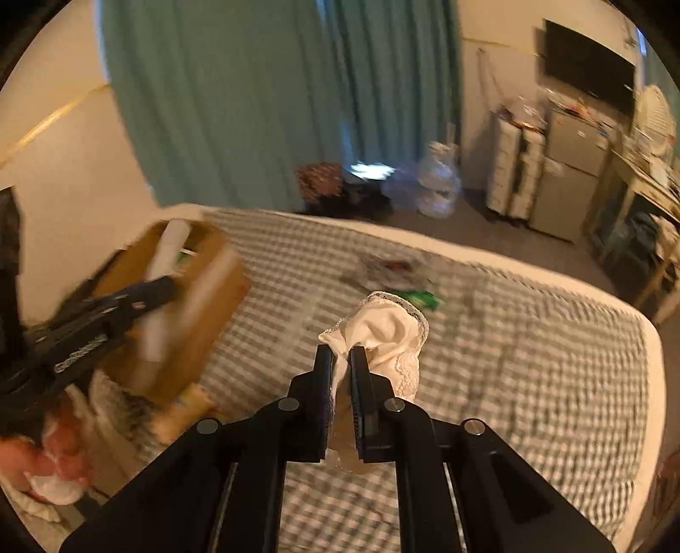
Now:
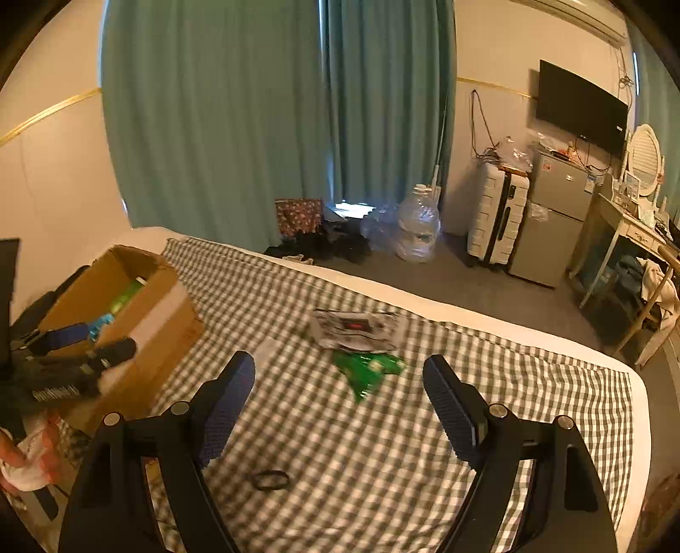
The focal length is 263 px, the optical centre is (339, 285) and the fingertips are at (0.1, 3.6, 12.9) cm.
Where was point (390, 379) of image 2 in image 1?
[429, 313]
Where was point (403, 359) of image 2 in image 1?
[439, 295]
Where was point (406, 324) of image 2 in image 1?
[439, 265]
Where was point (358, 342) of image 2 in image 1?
[399, 282]
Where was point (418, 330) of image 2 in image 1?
[451, 270]
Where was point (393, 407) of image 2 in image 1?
[434, 337]
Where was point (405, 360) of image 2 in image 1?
[441, 296]
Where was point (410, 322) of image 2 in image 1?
[443, 263]
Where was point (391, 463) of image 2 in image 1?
[437, 388]
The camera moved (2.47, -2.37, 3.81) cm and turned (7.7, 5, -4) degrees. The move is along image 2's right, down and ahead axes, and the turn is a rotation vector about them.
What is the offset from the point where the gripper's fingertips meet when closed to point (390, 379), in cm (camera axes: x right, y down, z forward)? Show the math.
Same point in image 1: (429, 313)
Lens distortion: too large to triangulate
Depth ~ 30.2 cm
Right of the camera ~ 6.1 cm
Down from the camera ~ 11.5 cm
Offset = (right, down, depth) - fingertips = (6.1, 11.5, 30.2) - (0.1, 3.6, 12.9) = (6.0, 7.9, 17.3) cm
Is that point where the fingertips would close? no
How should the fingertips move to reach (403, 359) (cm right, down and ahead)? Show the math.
Same point in image 1: (439, 295)
Lens distortion: too large to triangulate
Depth ~ 32.0 cm
Right of the camera ~ 8.2 cm
Down from the camera ~ 9.5 cm
Offset = (right, down, depth) - fingertips = (8.2, 9.5, 32.0) - (0.1, 3.6, 12.9) = (8.1, 5.9, 19.1) cm
Is that point where the fingertips would close? no
